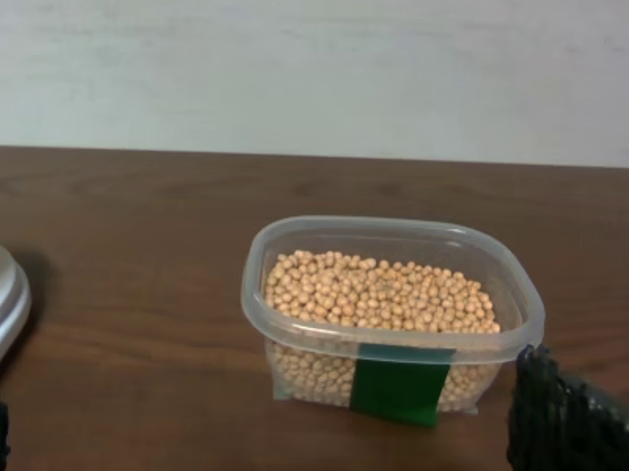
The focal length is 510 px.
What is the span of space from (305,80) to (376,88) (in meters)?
0.078

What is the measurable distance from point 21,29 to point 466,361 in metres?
0.556

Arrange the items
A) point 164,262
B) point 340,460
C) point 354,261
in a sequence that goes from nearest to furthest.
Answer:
point 340,460 < point 354,261 < point 164,262

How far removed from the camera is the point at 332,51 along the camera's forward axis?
1.792 feet

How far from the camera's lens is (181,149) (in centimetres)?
60.7

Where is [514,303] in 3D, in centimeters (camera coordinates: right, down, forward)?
(11.0, 3.8, 30.1)

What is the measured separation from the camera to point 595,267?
17.35 inches

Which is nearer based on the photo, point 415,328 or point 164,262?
point 415,328

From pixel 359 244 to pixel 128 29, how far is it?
1.212ft

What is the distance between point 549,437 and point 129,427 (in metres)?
0.252

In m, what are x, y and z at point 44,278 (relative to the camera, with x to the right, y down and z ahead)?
(-0.221, 0.036, 0.394)

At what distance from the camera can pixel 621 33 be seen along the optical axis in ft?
1.798

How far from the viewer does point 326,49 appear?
21.46 inches

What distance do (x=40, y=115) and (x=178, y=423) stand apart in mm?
460

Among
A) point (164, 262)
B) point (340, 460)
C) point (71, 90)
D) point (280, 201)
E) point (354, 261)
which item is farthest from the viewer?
point (71, 90)

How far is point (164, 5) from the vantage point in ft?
1.689

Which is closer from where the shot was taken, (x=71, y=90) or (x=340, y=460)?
(x=340, y=460)

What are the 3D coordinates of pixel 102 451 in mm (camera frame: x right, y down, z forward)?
(-116, 120, 268)

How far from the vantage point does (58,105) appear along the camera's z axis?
1.869ft

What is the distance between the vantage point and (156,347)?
0.337 metres

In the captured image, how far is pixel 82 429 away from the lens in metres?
0.279

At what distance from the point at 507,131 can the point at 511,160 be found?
3.8 cm

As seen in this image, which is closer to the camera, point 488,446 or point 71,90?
point 488,446
